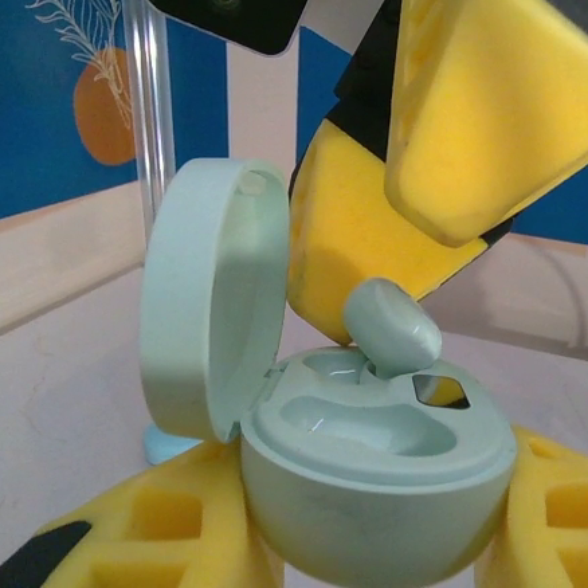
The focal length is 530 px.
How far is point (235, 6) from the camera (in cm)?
14.1
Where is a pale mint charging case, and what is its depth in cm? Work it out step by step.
Position in the image: (377, 486)
Edge pixels: (153, 230), (468, 564)
Size in the image = √((468 − 153)² + (564 − 230)²) = 459 px
True size ≈ 5.6 cm
Distance from the camera = focal length × true size ÷ size in the image = 530 × 5.6 ÷ 459 = 6.5 cm
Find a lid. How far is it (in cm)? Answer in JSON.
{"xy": [189, 293], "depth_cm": 5.9}
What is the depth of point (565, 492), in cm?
6.9
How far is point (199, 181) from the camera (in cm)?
6.4
